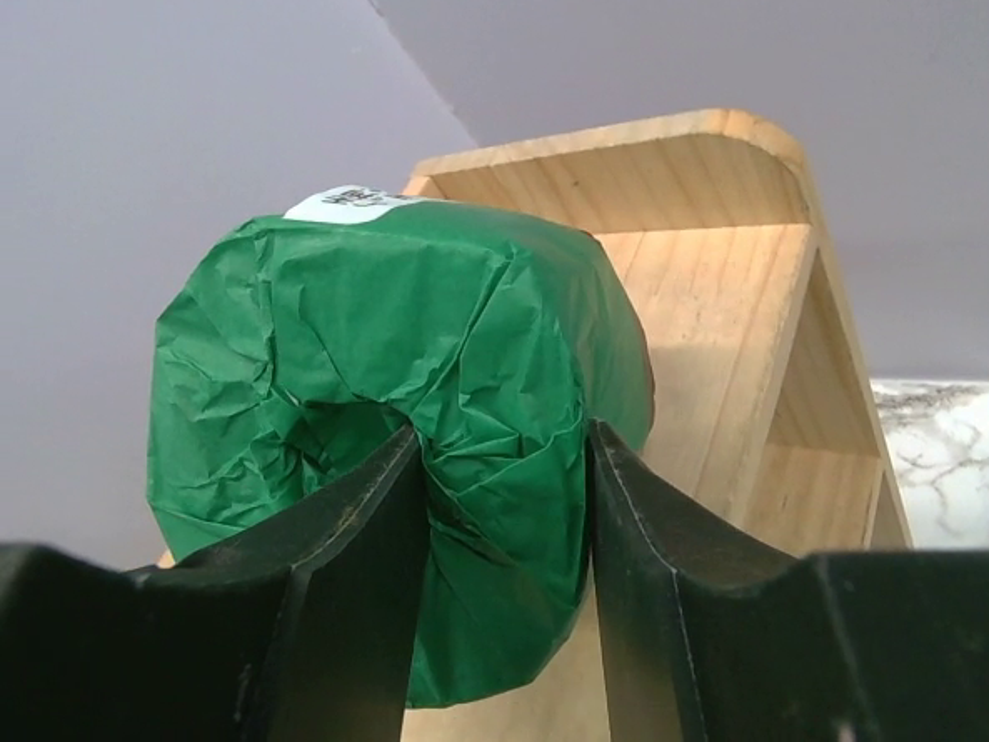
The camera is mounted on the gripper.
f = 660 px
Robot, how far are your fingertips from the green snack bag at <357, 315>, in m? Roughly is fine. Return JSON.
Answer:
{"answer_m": 0.04}
